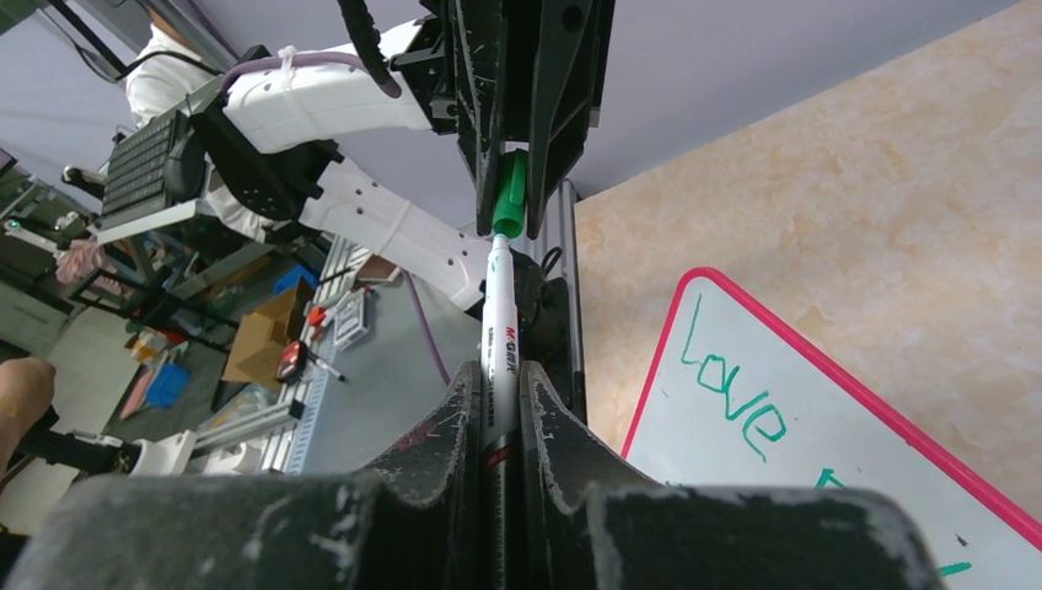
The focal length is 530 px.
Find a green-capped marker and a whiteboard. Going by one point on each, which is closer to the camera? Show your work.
Green-capped marker: at (508, 215), depth ≈ 18.3 cm
Whiteboard: at (757, 417), depth ≈ 29.1 cm
Compare the depths: 18.3 < 29.1
Closer to the camera: green-capped marker
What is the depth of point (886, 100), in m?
0.604
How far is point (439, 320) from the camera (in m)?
0.822
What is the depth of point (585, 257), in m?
0.733
